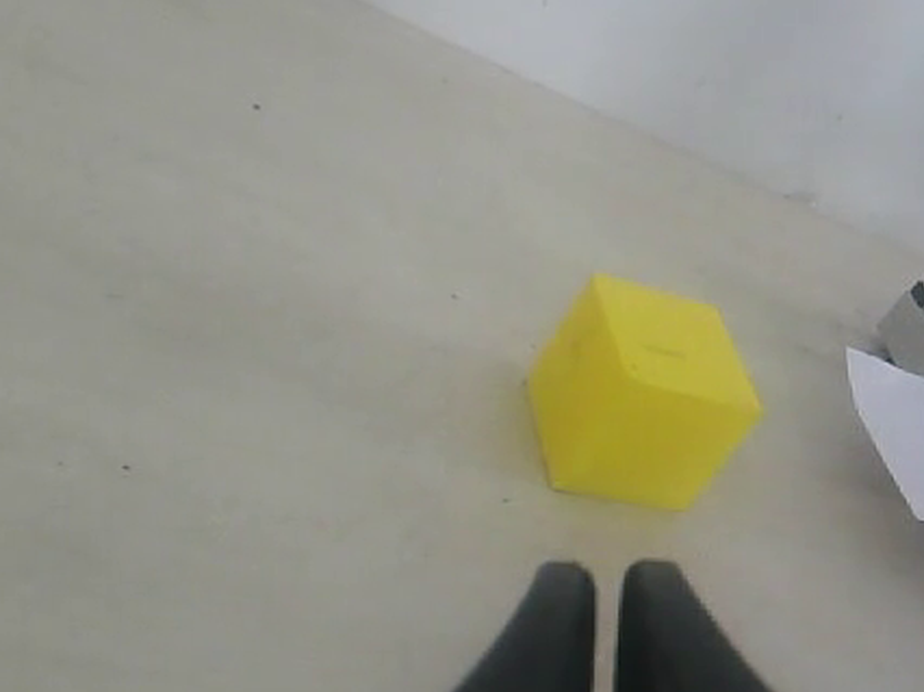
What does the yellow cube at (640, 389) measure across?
About 3.7 inches

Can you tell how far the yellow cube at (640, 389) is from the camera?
About 14.3 inches

